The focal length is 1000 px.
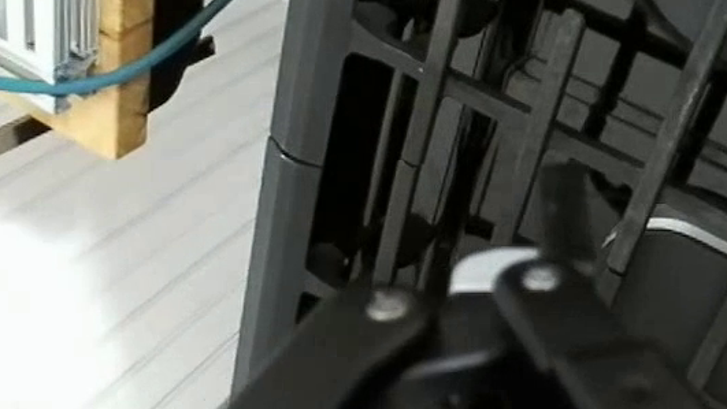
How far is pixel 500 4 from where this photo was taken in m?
0.416

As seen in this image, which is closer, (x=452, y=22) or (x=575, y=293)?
(x=575, y=293)

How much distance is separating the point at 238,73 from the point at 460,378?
1.186 metres

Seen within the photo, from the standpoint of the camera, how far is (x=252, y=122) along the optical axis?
47.77 inches

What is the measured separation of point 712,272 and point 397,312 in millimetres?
334

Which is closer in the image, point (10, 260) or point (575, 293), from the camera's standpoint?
point (575, 293)

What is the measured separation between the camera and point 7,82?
644mm

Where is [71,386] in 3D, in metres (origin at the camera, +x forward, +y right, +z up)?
(0.930, -0.241, -0.152)

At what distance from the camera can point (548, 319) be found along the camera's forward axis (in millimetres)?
115

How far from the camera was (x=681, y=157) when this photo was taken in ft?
1.326

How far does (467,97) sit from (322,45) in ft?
0.234

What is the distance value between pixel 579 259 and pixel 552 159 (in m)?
0.291

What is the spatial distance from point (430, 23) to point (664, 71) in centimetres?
10.3

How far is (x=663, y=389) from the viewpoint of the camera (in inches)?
3.72

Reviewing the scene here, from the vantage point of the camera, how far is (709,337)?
412 millimetres

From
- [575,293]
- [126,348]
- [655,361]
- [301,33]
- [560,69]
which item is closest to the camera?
[655,361]

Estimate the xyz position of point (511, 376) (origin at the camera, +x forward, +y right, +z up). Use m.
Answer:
(0.119, 0.017, -0.020)

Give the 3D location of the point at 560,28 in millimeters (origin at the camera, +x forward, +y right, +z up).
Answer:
(374, 75, 67)

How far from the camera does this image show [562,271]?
12.5 centimetres

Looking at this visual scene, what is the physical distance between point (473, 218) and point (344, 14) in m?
0.119

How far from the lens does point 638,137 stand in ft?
1.351

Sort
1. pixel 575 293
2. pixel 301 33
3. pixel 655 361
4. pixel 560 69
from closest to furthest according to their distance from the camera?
pixel 655 361, pixel 575 293, pixel 560 69, pixel 301 33
